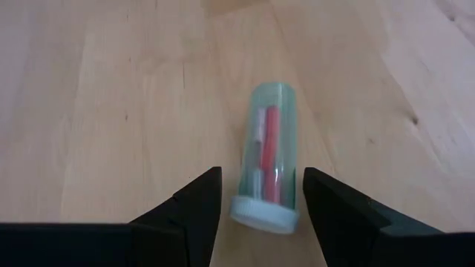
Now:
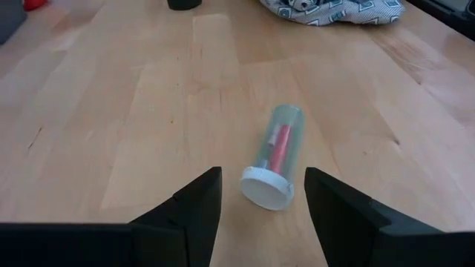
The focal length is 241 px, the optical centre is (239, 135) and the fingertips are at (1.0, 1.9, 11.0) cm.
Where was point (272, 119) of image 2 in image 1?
[253, 102]
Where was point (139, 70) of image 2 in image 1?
[81, 42]
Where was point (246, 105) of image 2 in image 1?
[217, 82]
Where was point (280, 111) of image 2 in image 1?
[264, 90]
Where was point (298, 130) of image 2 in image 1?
[290, 115]
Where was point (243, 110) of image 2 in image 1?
[214, 89]
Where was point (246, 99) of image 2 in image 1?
[216, 72]
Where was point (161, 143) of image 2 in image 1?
[116, 150]
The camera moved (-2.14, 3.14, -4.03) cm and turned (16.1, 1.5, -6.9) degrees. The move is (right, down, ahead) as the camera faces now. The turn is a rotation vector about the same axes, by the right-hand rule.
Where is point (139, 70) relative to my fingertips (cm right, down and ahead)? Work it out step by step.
Same point in image 1: (81, 42)
Lens distortion: small
Without the rotation = (81, 42) rotated by (-16.1, -1.5, 6.9) degrees = (92, 96)
Parallax in x = 92 − 139 = -47 px
Pixels from centre = 92 − 239 = -147 px
Depth = (focal length × move right − pixels from centre × move ahead) ÷ parallax = (241 × (-2.14) − (-147) × (-4.03)) ÷ (-47) = (-515.74 − 592.41) ÷ (-47) = -1108.15 ÷ (-47) = 23.6 cm
Right of the camera ≈ -9.9 cm
Down from the camera ≈ -6.5 cm
Offset = (right, down, depth) − fingertips = (-9.9, -6.5, 23.6) − (1.0, 1.9, 11.0) = (-10.9, -8.4, 12.6) cm
Between the fingers? no
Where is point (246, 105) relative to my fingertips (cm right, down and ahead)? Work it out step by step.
Same point in image 1: (217, 82)
Lens distortion: small
Without the rotation = (217, 82) rotated by (-16.1, -1.5, 6.9) degrees = (214, 148)
Parallax in y = 148 − 105 = 43 px
Pixels from centre = 148 − 135 = 13 px
Depth = (focal length × move down − pixels from centre × move ahead) ÷ parallax = (241 × 3.14 − 13 × (-4.03)) ÷ 43 = (756.74 − (-52.39)) ÷ 43 = 809.13 ÷ 43 = 18.8 cm
Right of the camera = (x − centre x) × depth ÷ focal length = (246 − 239) × 18.8 ÷ 241 = 0.5 cm
Down from the camera = (y − centre y) × depth ÷ focal length = (105 − 135) × 18.8 ÷ 241 = -2.3 cm
Offset = (right, down, depth) − fingertips = (0.5, -2.3, 18.8) − (1.0, 1.9, 11.0) = (-0.5, -4.2, 7.8) cm
Between the fingers? no
